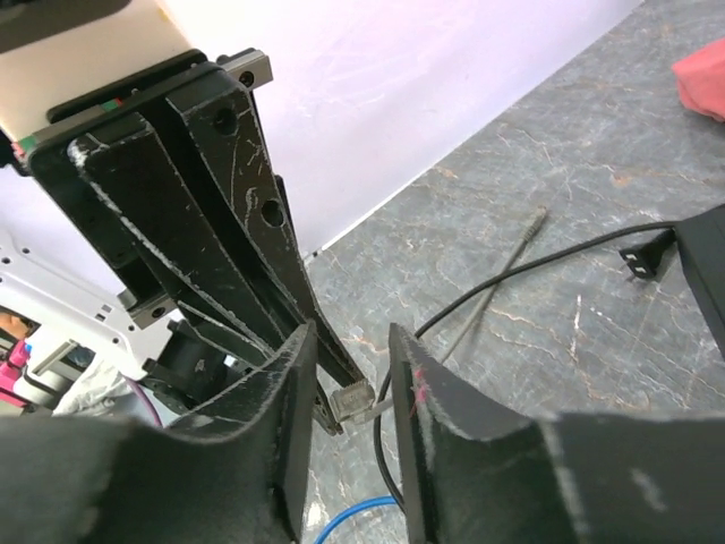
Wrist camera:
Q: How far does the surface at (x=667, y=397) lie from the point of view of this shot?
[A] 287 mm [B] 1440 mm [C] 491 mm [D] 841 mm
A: [A] 287 mm
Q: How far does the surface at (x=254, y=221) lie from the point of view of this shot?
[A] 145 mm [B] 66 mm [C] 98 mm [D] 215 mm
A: [A] 145 mm
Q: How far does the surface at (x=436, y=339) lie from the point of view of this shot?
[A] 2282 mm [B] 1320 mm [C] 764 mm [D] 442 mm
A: [D] 442 mm
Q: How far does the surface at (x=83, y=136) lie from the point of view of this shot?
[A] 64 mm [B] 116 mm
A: [B] 116 mm
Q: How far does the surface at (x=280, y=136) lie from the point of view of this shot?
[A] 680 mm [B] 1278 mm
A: [A] 680 mm
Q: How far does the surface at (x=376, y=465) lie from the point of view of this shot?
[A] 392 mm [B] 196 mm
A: [A] 392 mm
